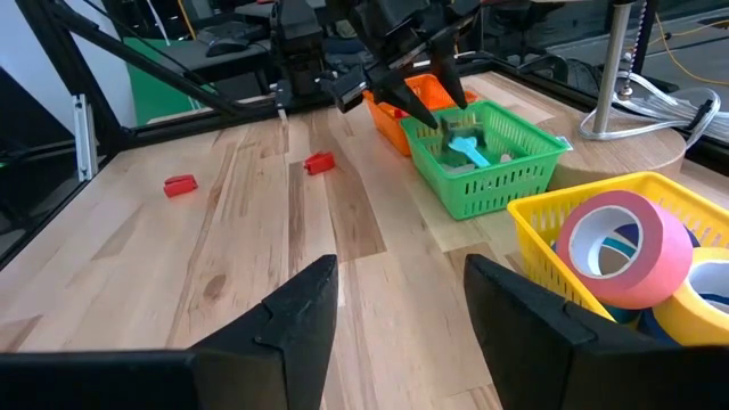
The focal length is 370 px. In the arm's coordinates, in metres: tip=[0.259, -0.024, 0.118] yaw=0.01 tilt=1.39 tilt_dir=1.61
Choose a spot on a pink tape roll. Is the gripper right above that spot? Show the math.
Pink tape roll: pixel (641, 285)
Spot straight below the gripper: below the image
Gap right in the image ≈ 0.109 m
Gap up in the image ≈ 0.048 m
Image right, in the arm's axes = (cos(yaw), sin(yaw)) = (cos(0.01), sin(0.01)) = (1.000, 0.010)
Image up, in the arm's axes = (-sin(yaw), cos(yaw)) = (-0.010, 1.000)
Move = gap right × image right + gap up × image up = 0.109 × (1.000, 0.010) + 0.048 × (-0.010, 1.000) = (0.109, 0.049) m
Target = tip + move = (0.259, -0.024) + (0.109, 0.049) = (0.368, 0.025) m
Length of the move = √(0.109² + 0.049²) = 0.120 m
Lined up (within 0.02 m)? 0.120 ≥ 0.02, so no
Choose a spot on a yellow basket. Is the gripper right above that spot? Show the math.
Yellow basket: pixel (540, 211)
Spot straight below the gripper: below the image
Gap right in the image ≈ 0.096 m
Gap up in the image ≈ 0.139 m
Image right, in the arm's axes = (cos(yaw), sin(yaw)) = (cos(0.01), sin(0.01)) = (1.000, 0.010)
Image up, in the arm's axes = (-sin(yaw), cos(yaw)) = (-0.010, 1.000)
Move = gap right × image right + gap up × image up = 0.096 × (1.000, 0.010) + 0.139 × (-0.010, 1.000) = (0.095, 0.140) m
Target = tip + move = (0.259, -0.024) + (0.095, 0.140) = (0.354, 0.116) m
Length of the move = √(0.095² + 0.140²) = 0.169 m
Lined up (within 0.02 m)? 0.169 ≥ 0.02, so no
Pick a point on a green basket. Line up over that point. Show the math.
Green basket: pixel (476, 191)
Spot straight below the gripper: below the image
Gap right in the image ≈ 0.065 m
Gap up in the image ≈ 0.198 m
Image right, in the arm's axes = (cos(yaw), sin(yaw)) = (cos(0.01), sin(0.01)) = (1.000, 0.010)
Image up, in the arm's axes = (-sin(yaw), cos(yaw)) = (-0.010, 1.000)
Move = gap right × image right + gap up × image up = 0.065 × (1.000, 0.010) + 0.198 × (-0.010, 1.000) = (0.063, 0.199) m
Target = tip + move = (0.259, -0.024) + (0.063, 0.199) = (0.322, 0.175) m
Length of the move = √(0.063² + 0.199²) = 0.209 m
Lined up before the move (within 0.02 m)? 0.209 ≥ 0.02, so no
